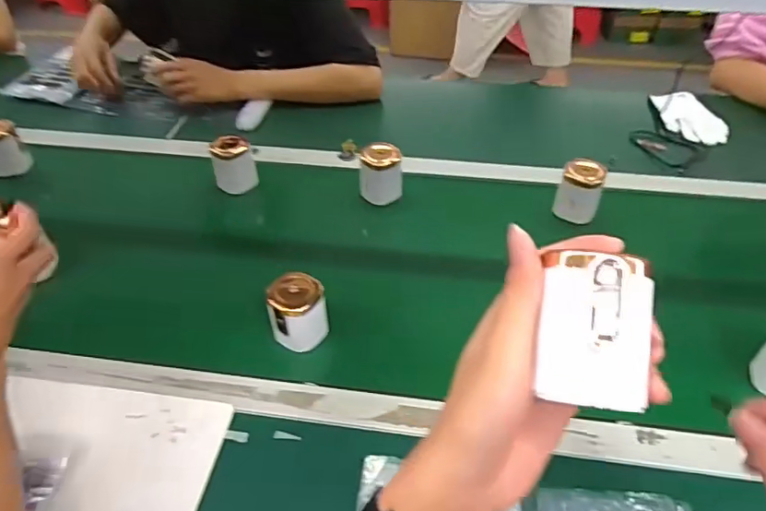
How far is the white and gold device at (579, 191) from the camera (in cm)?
76.9
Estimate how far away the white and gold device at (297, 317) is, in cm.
61.2
